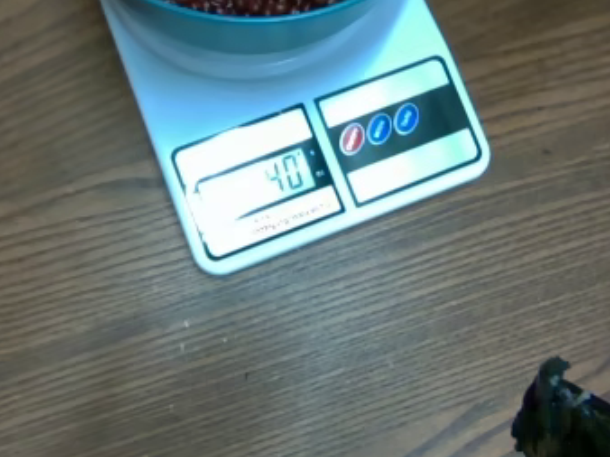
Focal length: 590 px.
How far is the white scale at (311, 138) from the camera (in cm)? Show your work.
Physical size ~ 15.0 cm
Edges: (150, 133), (436, 29)
Size in pixels = sqrt((436 - 150)**2 + (133 - 29)**2) = 304 px
Depth = focal length * physical size / size in pixels = 590 * 15.0 / 304 = 29.1 cm
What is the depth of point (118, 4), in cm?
27.3
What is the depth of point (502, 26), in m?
0.316
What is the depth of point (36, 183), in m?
0.293
